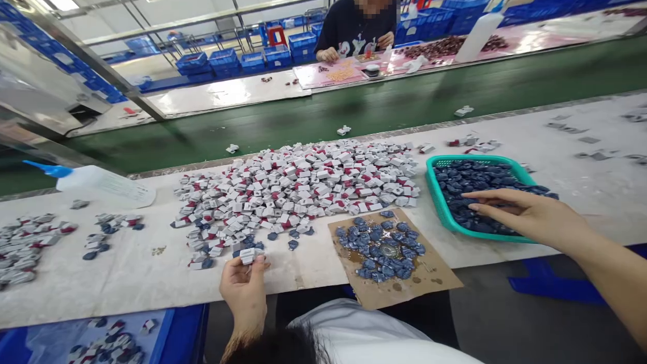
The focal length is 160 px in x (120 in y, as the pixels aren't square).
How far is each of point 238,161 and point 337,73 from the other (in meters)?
0.78

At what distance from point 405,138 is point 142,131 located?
102.9 centimetres

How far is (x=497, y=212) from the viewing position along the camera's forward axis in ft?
0.88

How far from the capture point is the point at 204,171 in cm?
42.2

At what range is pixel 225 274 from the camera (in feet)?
0.72

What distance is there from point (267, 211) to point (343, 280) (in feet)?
0.67

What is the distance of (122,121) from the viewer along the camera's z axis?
25.96 inches

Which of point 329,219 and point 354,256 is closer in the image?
point 354,256

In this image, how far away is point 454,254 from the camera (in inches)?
12.41

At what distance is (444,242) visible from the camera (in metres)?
0.33

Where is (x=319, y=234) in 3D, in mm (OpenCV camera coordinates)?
(-10, 141, 331)

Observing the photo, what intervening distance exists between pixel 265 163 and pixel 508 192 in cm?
41.4

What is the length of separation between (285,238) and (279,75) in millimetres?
1063

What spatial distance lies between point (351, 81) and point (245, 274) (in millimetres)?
959

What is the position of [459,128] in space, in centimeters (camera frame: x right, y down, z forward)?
(36.6, -19.4, 51.5)

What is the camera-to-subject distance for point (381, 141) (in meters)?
0.47

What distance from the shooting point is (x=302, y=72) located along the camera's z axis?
85.5 centimetres

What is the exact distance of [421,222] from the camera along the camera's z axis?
350mm

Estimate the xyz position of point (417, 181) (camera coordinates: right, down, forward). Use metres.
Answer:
(0.215, 0.000, 0.421)
